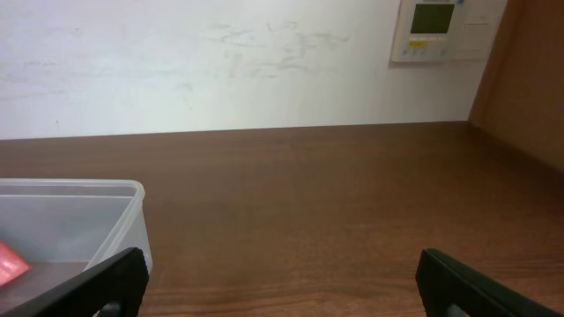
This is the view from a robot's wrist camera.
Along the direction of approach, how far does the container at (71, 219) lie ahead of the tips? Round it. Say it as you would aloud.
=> Sixteen centimetres.
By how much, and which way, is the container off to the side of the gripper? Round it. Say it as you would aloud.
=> Left: twenty-one centimetres.
